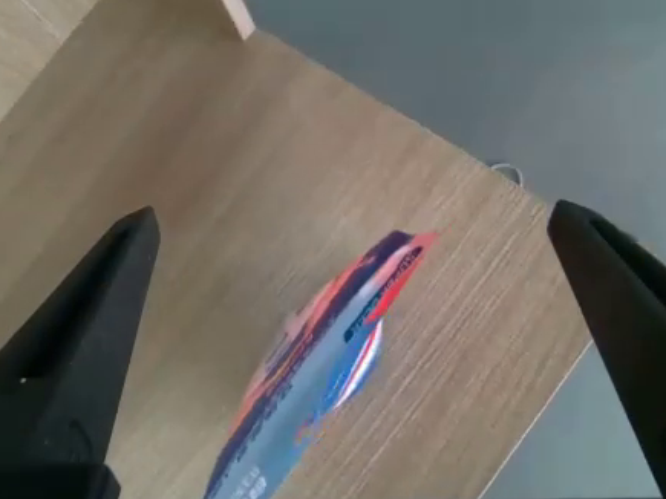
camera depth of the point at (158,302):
0.354 metres
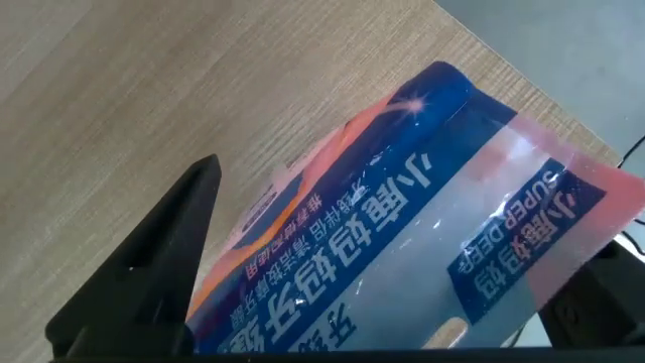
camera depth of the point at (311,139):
0.230 metres
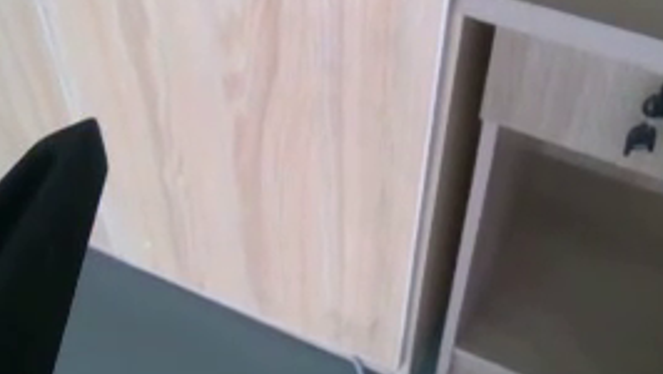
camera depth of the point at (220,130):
0.801 metres
